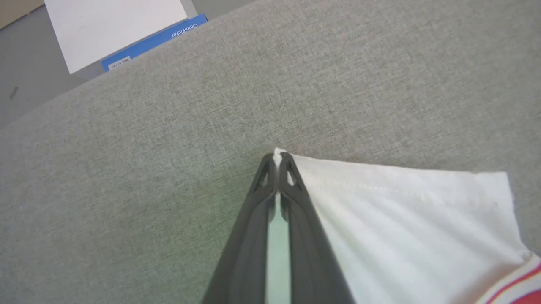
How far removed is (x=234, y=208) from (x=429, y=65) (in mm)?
123

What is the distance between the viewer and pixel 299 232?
6.5 cm

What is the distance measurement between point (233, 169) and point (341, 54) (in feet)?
0.268

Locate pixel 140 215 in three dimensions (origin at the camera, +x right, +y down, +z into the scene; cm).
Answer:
(-6.9, 3.8, 10.7)

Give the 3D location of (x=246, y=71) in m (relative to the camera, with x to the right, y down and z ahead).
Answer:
(-0.012, -0.039, 0.110)

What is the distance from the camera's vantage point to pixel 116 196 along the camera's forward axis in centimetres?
10.9

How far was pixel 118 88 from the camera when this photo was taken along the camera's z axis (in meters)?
0.118

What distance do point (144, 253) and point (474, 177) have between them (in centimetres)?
17.4

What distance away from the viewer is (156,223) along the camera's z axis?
0.349 feet

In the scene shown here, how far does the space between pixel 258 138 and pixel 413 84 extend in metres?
0.083

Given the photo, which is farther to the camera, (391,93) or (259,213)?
(391,93)

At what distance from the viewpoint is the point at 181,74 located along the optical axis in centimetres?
11.5

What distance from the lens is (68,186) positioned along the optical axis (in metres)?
0.112

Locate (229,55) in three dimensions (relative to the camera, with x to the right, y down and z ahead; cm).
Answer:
(-2.2, -5.0, 11.4)

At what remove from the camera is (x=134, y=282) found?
10.7 centimetres

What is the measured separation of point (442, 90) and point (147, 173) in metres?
0.158

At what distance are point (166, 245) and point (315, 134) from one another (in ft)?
0.317

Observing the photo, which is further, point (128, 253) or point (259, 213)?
point (128, 253)

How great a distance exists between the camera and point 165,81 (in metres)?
0.116

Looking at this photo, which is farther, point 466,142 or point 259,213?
point 466,142

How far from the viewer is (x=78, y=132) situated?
11.5cm
